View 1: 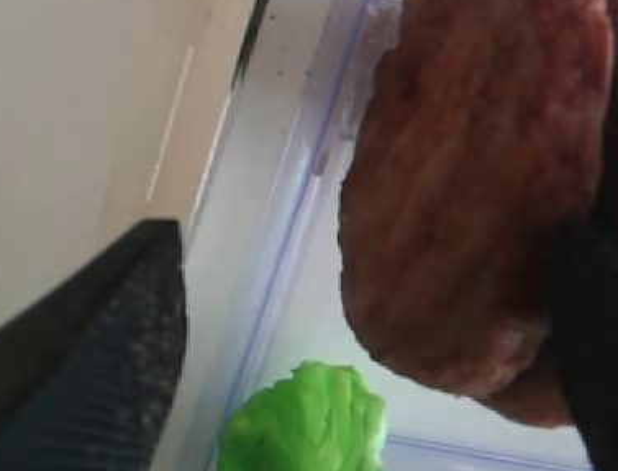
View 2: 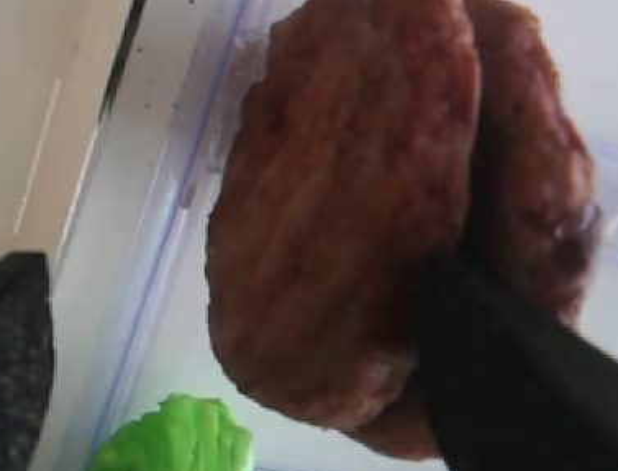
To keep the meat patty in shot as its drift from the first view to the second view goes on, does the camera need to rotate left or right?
left
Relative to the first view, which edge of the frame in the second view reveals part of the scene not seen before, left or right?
right
